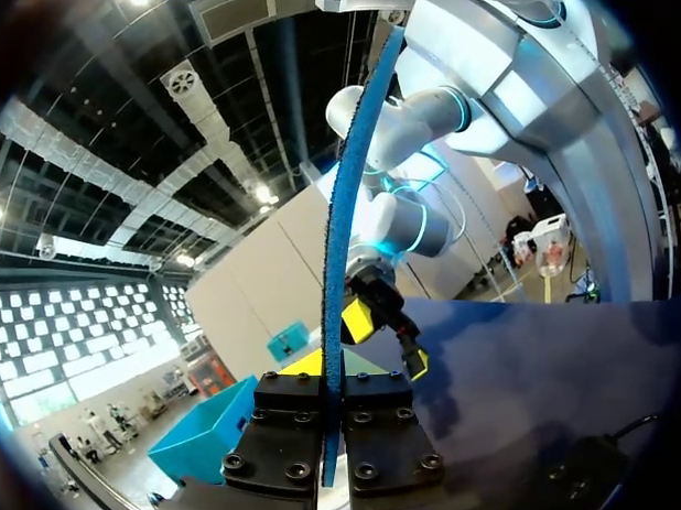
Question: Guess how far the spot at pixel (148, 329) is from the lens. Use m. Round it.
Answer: Around 5.05 metres.

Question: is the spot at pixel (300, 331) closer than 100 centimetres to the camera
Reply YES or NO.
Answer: NO.

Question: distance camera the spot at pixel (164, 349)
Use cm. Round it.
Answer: Around 521 centimetres.

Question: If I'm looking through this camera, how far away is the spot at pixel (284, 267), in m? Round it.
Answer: Around 2.27 metres.

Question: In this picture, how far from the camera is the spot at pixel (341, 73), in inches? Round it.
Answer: Around 155 inches.

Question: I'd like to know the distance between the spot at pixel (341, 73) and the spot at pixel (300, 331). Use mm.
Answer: Around 5061 millimetres.

